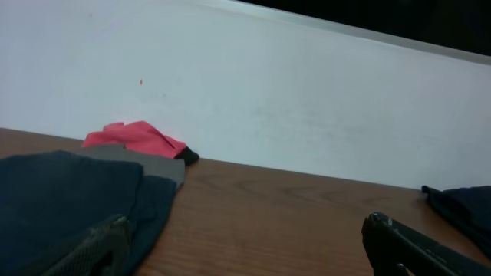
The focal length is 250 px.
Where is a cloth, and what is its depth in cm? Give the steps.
Pixel: (163, 167)
Edges: (96, 146), (184, 175)
Apparent span = sqrt((184 - 96)^2 + (175 - 146)^2) = 93 px
Actual span ≈ 18.7 cm
Depth = focal length * actual span / apparent span = 250 * 18.7 / 93 = 50.3 cm
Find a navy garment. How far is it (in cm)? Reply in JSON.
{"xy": [65, 190], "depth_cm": 37.2}
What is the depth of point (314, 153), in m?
0.653
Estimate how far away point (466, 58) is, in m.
0.597
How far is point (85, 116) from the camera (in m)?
0.583
